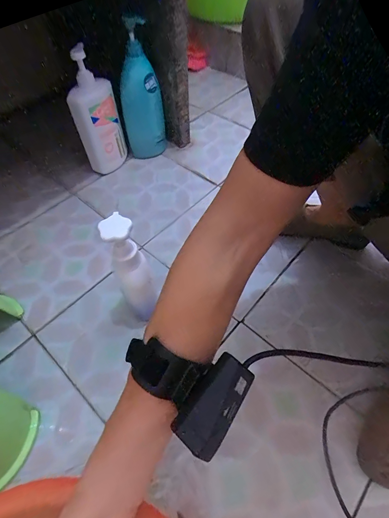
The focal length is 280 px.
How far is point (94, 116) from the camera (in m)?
0.586
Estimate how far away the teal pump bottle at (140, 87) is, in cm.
64.1
